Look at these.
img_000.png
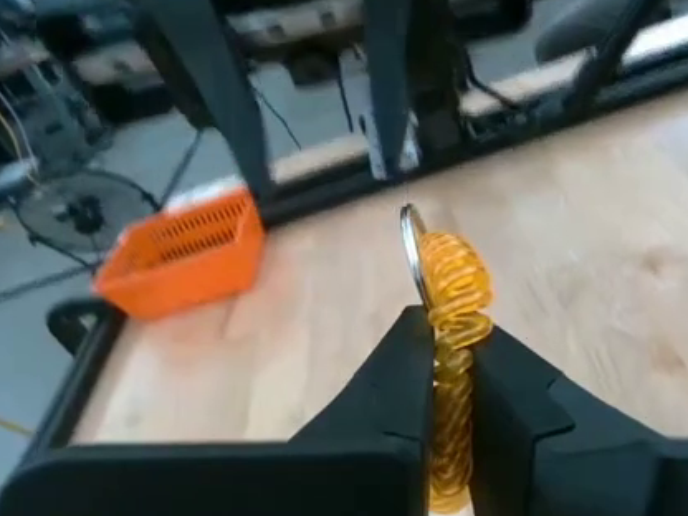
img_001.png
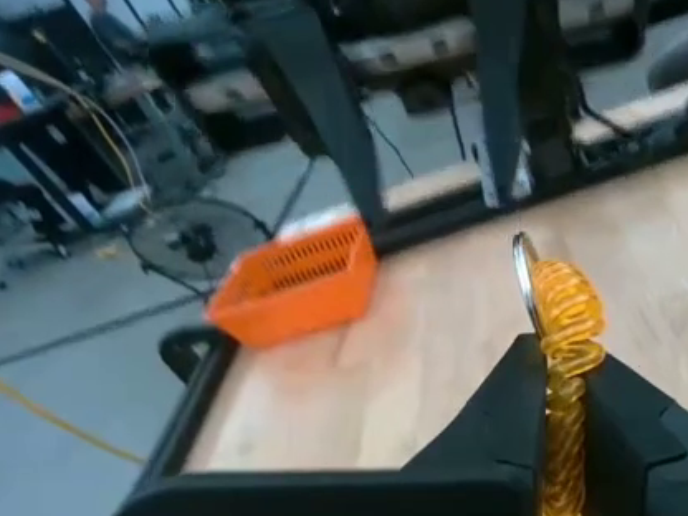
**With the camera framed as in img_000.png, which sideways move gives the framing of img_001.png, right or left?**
Left

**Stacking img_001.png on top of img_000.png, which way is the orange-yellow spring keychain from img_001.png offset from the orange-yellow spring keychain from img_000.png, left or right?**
Right

